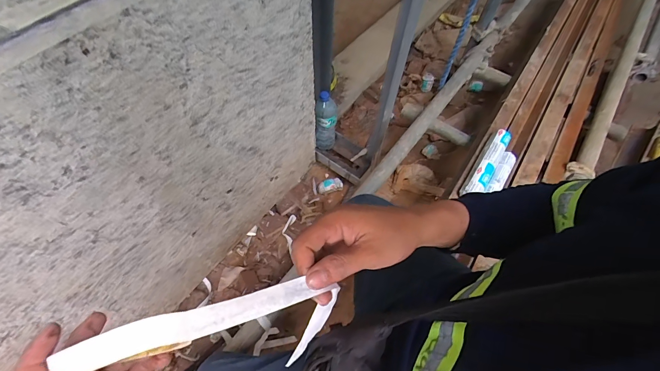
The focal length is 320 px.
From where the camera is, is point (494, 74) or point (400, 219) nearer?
point (400, 219)

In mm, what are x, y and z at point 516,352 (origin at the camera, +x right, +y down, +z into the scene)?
(130, 116, 222)

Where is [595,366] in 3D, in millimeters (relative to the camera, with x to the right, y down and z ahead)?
(147, 100, 176)

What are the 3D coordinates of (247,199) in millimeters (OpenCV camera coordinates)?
(-245, 43, 952)

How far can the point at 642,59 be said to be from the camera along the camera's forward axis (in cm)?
126.8

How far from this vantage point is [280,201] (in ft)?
3.844

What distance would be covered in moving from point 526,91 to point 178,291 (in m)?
1.310

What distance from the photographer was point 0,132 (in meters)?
0.364

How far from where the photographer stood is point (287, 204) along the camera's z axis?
115.8 centimetres

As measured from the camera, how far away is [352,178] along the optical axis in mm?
1213

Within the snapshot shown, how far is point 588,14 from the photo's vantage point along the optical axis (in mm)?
1541

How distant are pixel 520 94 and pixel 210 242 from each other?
44.21 inches

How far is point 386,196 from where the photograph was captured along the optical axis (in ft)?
4.226

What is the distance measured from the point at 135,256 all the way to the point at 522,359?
28.12 inches

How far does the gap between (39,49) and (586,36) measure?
176.2 cm

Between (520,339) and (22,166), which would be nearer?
(520,339)

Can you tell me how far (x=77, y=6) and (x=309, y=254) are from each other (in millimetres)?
378

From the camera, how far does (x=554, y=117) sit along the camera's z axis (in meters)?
1.018

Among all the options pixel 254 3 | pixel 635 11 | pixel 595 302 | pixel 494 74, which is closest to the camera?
pixel 595 302

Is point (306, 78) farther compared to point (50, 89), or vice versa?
point (306, 78)

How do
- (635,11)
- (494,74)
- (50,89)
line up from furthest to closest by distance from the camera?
(635,11) > (494,74) > (50,89)

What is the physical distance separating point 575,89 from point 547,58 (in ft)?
0.595

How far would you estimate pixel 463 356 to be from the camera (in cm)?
26.8
